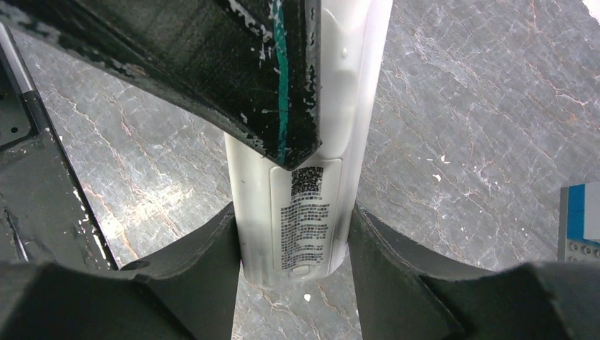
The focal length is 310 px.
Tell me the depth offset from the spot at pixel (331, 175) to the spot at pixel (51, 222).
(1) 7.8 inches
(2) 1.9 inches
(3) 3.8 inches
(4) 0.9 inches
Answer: 1
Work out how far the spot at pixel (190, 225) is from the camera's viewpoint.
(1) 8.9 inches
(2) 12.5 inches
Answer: 2
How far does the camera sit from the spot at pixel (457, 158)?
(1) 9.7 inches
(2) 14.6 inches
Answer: 2
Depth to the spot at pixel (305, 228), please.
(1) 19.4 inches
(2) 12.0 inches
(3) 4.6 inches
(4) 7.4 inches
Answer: 3
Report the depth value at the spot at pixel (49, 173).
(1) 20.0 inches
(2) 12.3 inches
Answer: 2
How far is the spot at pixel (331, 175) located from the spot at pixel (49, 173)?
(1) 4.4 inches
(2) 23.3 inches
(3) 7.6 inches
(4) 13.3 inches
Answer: 4
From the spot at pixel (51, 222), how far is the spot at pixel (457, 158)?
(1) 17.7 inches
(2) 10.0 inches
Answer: 1
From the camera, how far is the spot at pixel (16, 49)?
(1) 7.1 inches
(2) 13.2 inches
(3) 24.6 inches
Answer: 2
